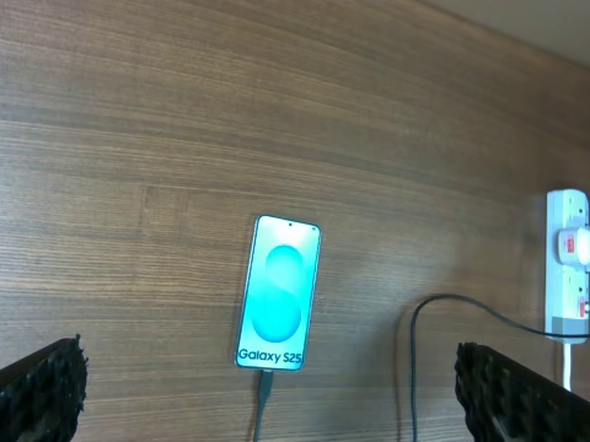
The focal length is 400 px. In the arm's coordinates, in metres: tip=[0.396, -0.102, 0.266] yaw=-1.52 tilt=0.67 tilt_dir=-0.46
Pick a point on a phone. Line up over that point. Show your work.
Phone: at (287, 238)
Going straight down, the gripper lands at: (163, 294)
Gap right in the picture ≈ 0.117 m
Gap up in the picture ≈ 0.054 m
Picture right, in the arm's axes = (cos(yaw), sin(yaw)) = (cos(-1.52), sin(-1.52)) = (0.051, -0.999)
Picture up, in the arm's axes = (-sin(yaw), cos(yaw)) = (0.999, 0.051)
Move = gap right * picture right + gap up * picture up = 0.117 * (0.051, -0.999) + 0.054 * (0.999, 0.051) = (0.060, -0.114) m
New position = tip + move = (0.396, -0.102) + (0.060, -0.114) = (0.456, -0.216) m
Length of the move = sqrt(0.060^2 + (-0.114)^2) = 0.129 m
Lined up to begin with (within 0.02 m)? 0.129 >= 0.02, so no
